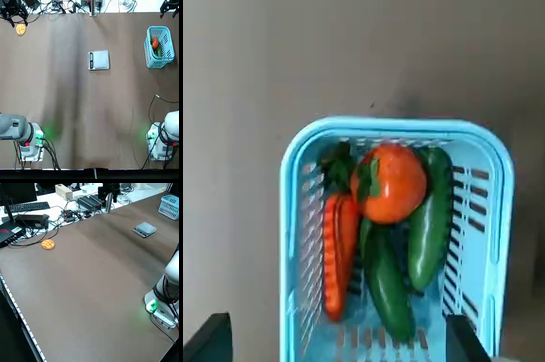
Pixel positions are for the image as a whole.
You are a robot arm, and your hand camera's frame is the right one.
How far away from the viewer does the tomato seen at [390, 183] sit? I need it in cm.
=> 37.6 cm
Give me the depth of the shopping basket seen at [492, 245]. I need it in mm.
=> 327 mm
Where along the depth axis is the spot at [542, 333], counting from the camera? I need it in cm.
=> 48.5 cm
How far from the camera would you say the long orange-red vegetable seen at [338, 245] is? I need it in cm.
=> 42.6 cm
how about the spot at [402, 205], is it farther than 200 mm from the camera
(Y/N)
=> Y
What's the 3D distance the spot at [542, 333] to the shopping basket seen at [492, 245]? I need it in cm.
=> 25.1 cm
